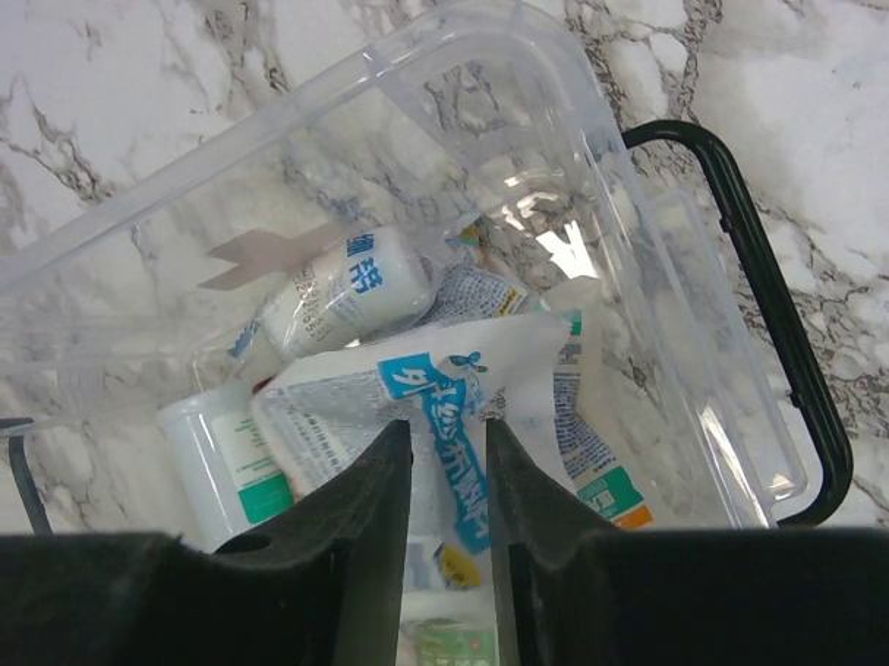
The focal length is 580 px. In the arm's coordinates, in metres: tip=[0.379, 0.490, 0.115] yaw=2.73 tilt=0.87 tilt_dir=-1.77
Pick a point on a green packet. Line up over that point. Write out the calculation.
Green packet: pixel (457, 655)
Going straight down, the gripper lands at: (456, 426)
Error right in the picture: about -0.021 m
Error up in the picture: about -0.104 m
Picture right, in the arm's axes = (cos(yaw), sin(yaw)) = (cos(2.73), sin(2.73)) = (-0.916, 0.400)
Picture up, in the arm's axes = (-sin(yaw), cos(yaw)) = (-0.400, -0.916)
Move = error right * picture right + error up * picture up = -0.021 * (-0.916, 0.400) + (-0.104) * (-0.400, -0.916) = (0.061, 0.087) m
Goal = tip + move = (0.379, 0.490) + (0.061, 0.087) = (0.440, 0.577) m
Length of the move = sqrt(0.061^2 + 0.087^2) = 0.106 m
Lined up to begin with (within 0.02 m)? 0.106 >= 0.02, so no
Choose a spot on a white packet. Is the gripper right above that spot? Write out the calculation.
White packet: pixel (431, 376)
Going straight down, the gripper lands at: (456, 426)
Error right in the picture: about -0.004 m
Error up in the picture: about 0.014 m
Picture right, in the arm's axes = (cos(yaw), sin(yaw)) = (cos(2.73), sin(2.73)) = (-0.916, 0.400)
Picture up, in the arm's axes = (-sin(yaw), cos(yaw)) = (-0.400, -0.916)
Move = error right * picture right + error up * picture up = -0.004 * (-0.916, 0.400) + 0.014 * (-0.400, -0.916) = (-0.002, -0.014) m
Goal = tip + move = (0.379, 0.490) + (-0.002, -0.014) = (0.377, 0.476) m
Length of the move = sqrt((-0.002)^2 + (-0.014)^2) = 0.014 m
Lined up (within 0.02 m)? 0.014 < 0.02, so yes
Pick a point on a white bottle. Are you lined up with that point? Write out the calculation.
White bottle: pixel (366, 284)
Going straight down, the gripper lands at: (456, 426)
Error right in the picture: about -0.035 m
Error up in the picture: about 0.042 m
Picture right, in the arm's axes = (cos(yaw), sin(yaw)) = (cos(2.73), sin(2.73)) = (-0.916, 0.400)
Picture up, in the arm's axes = (-sin(yaw), cos(yaw)) = (-0.400, -0.916)
Move = error right * picture right + error up * picture up = -0.035 * (-0.916, 0.400) + 0.042 * (-0.400, -0.916) = (0.015, -0.052) m
Goal = tip + move = (0.379, 0.490) + (0.015, -0.052) = (0.394, 0.438) m
Length of the move = sqrt(0.015^2 + (-0.052)^2) = 0.054 m
Lined up (within 0.02 m)? 0.054 >= 0.02, so no
